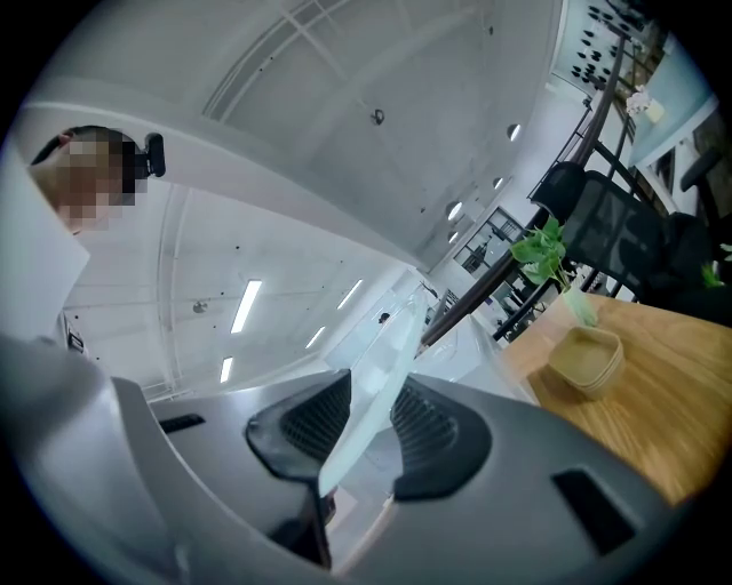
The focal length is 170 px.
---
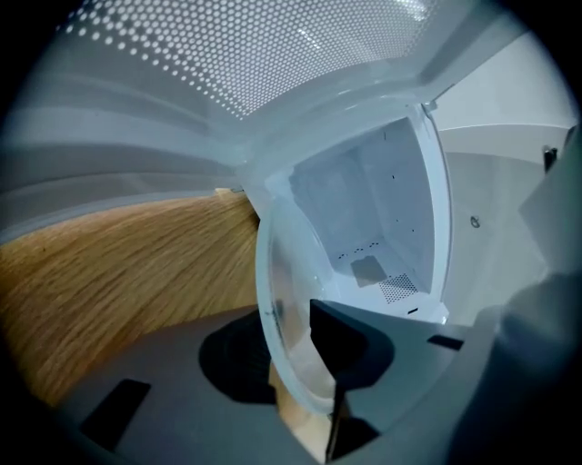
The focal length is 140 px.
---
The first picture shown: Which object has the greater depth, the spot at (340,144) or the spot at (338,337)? spot at (338,337)
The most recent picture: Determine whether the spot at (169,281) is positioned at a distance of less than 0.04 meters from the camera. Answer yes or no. No.
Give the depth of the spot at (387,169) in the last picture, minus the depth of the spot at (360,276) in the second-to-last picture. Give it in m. -4.32
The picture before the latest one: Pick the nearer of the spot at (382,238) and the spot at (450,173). spot at (382,238)
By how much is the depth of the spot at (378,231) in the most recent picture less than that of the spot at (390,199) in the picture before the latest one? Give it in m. 2.34
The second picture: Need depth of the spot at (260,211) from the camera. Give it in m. 0.16
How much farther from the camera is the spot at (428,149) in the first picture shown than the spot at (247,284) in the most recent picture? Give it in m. 2.15
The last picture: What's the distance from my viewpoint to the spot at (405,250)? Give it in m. 0.25
